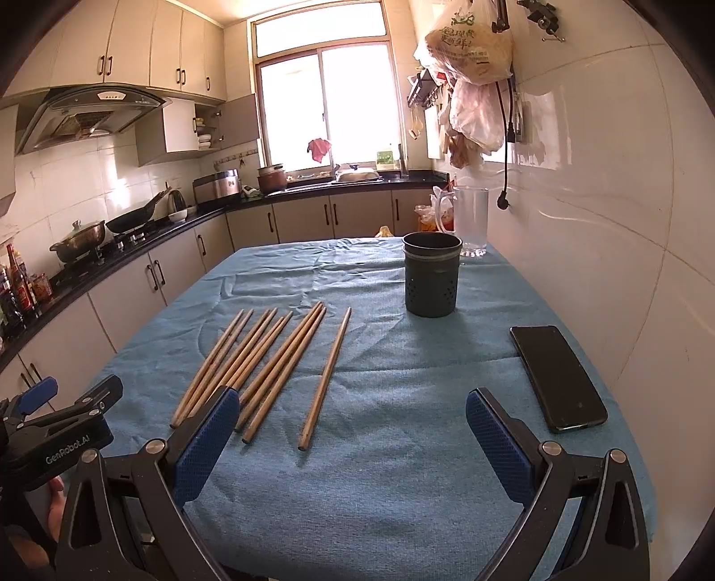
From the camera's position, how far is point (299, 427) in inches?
8.97

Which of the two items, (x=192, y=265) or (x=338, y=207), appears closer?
(x=192, y=265)

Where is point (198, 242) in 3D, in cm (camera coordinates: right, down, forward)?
(-88.2, -38.2, 136.4)

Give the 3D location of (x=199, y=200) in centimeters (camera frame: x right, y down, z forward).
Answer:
(-105.1, -74.6, 156.7)

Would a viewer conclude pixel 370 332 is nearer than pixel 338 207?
Yes

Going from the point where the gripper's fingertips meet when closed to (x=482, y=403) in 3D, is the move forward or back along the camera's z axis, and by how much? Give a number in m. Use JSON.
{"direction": "back", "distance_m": 0.038}

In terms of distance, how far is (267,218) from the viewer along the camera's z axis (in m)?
1.623

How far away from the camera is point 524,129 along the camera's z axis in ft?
1.568

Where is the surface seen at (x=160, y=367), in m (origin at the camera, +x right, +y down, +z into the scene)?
(-0.267, 0.080, 0.309)

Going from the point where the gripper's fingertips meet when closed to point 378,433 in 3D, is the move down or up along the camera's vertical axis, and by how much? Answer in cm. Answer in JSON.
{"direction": "down", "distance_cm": 6.9}

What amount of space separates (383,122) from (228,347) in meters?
2.081

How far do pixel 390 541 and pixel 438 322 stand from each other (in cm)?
27.7

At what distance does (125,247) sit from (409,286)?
51.54 inches

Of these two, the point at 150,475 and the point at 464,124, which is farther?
the point at 464,124

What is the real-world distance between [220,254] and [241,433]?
1.642 meters

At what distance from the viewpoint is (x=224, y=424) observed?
0.301ft

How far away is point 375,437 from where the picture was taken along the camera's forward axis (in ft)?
0.700

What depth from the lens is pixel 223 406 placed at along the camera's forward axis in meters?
0.092

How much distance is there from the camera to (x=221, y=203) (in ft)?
5.250

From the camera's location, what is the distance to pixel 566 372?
22.4 cm

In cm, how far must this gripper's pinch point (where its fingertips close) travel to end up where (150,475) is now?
9.8

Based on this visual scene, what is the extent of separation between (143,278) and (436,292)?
121.2cm

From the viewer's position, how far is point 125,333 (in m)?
0.852

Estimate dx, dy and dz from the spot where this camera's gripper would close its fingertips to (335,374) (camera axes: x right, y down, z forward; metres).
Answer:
(-0.019, 0.032, 0.158)

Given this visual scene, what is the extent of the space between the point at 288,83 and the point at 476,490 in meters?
2.559

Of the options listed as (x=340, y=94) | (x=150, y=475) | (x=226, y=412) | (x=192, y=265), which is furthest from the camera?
(x=340, y=94)

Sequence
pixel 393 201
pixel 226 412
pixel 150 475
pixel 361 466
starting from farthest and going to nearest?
1. pixel 393 201
2. pixel 361 466
3. pixel 226 412
4. pixel 150 475
